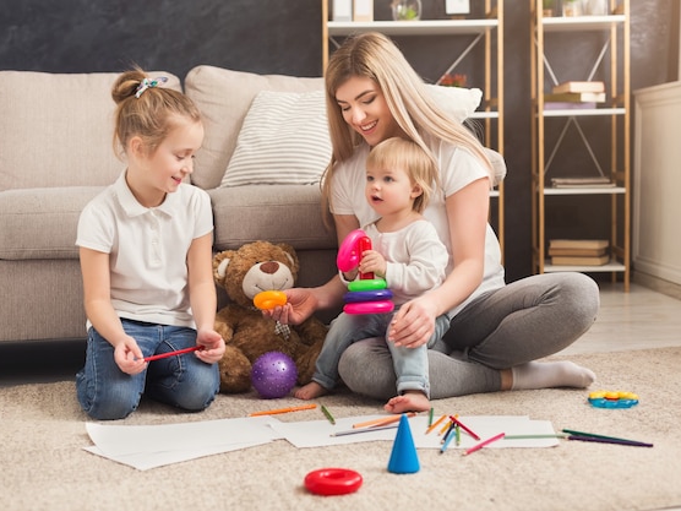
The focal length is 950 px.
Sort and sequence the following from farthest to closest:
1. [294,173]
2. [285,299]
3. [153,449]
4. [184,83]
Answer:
1. [184,83]
2. [294,173]
3. [285,299]
4. [153,449]

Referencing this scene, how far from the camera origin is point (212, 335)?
2.02 meters

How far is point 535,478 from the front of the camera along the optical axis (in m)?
1.51

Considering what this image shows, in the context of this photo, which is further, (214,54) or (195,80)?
(214,54)

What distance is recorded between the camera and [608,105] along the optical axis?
4.18 meters

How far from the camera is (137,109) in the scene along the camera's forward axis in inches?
78.4

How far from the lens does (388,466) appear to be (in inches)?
61.0

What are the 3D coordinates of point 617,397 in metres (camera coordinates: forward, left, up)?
(1.99, -0.58, -0.30)

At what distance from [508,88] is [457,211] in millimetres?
2198

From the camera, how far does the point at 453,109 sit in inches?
116

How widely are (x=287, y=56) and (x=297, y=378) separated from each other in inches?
85.1

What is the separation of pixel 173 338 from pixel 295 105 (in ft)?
4.20

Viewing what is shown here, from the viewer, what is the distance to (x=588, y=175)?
13.9ft

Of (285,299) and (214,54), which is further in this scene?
(214,54)

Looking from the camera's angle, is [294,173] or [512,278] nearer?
[294,173]

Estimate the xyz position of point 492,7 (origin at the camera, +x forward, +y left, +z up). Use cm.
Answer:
(399, -64, 104)

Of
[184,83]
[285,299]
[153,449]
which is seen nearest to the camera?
[153,449]

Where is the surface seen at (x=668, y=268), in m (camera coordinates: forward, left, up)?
(3.81, -1.32, -0.05)

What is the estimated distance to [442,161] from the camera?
215 cm

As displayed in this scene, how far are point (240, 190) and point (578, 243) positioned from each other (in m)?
1.89

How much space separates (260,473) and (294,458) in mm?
91

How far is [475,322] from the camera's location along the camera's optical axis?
2.14 m

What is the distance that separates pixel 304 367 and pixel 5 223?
32.9 inches
